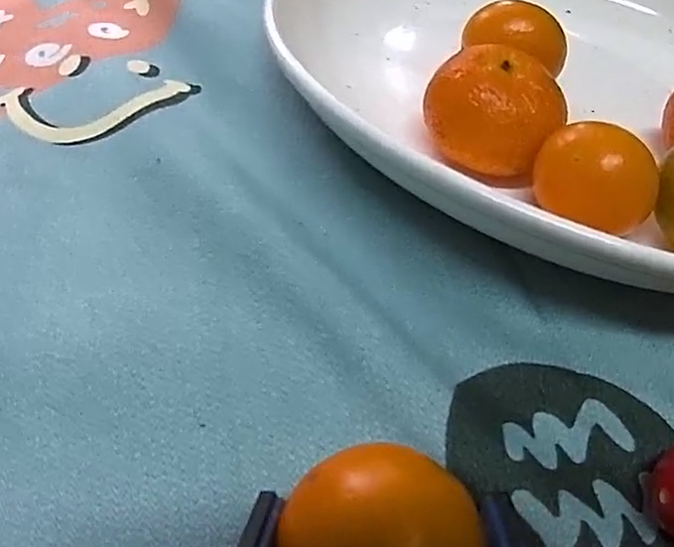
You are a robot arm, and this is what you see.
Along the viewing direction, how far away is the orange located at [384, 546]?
0.092 metres
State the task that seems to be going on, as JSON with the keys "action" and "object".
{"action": "pick up", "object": "round orange fruit"}
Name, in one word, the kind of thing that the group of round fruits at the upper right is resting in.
Plate
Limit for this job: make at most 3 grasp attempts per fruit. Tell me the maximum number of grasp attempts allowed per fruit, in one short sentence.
At most 3 grasp attempts are allowed per fruit.
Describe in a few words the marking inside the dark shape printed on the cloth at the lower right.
Light blue zigzag squiggles
